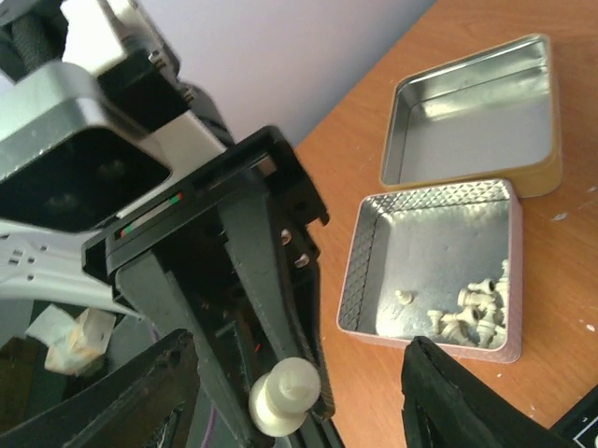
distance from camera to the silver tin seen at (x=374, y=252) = 18.6 inches
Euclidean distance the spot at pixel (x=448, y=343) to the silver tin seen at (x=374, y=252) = 6.0 inches
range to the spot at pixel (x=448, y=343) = 13.8 inches
